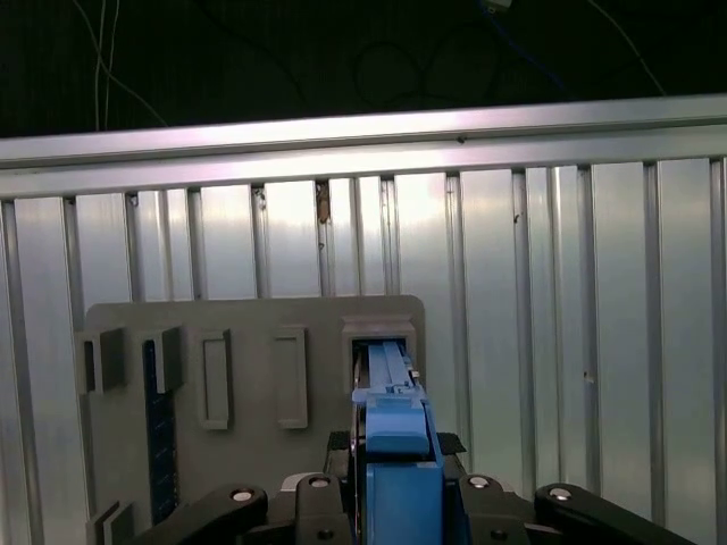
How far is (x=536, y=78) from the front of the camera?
3.384 ft

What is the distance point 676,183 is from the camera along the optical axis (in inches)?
10.66

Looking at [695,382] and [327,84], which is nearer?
[695,382]

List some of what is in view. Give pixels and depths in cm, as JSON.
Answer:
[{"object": "disk", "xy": [397, 449], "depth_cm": 12.8}]

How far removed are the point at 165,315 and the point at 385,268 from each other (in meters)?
0.137

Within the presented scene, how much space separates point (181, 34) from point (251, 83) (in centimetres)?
20.2

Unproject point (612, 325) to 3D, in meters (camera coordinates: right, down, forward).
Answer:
(0.155, 0.028, 0.275)

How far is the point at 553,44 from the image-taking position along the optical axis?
40.83 inches

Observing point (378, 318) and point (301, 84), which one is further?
point (301, 84)

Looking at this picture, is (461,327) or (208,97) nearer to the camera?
(461,327)

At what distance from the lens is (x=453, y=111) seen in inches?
10.36

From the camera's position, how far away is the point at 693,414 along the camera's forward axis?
10.87 inches

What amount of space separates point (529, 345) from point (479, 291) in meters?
0.046

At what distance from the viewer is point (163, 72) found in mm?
1037

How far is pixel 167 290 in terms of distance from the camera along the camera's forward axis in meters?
0.280

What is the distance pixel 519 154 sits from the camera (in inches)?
10.70

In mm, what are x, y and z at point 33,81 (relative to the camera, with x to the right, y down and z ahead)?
(-791, -478, 1073)

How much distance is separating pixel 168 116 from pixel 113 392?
0.923m
